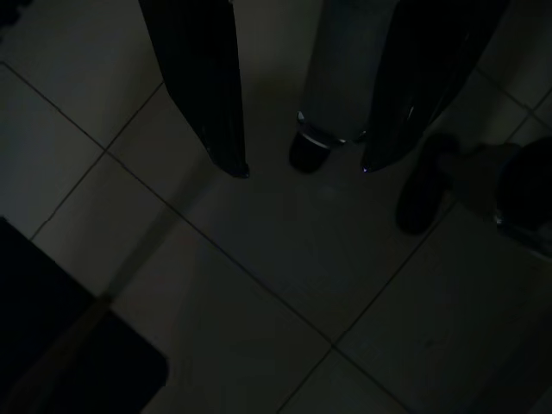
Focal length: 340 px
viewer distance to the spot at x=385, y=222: 0.641m
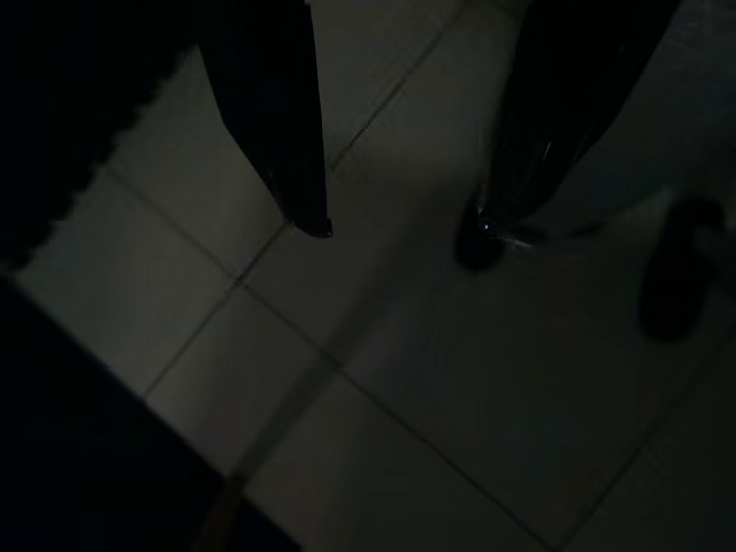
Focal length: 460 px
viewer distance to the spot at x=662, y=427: 0.615m
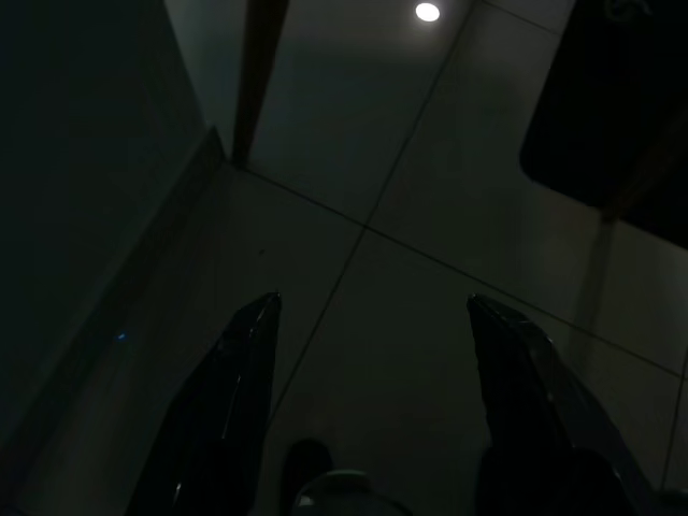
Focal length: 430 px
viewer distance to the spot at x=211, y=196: 0.711m
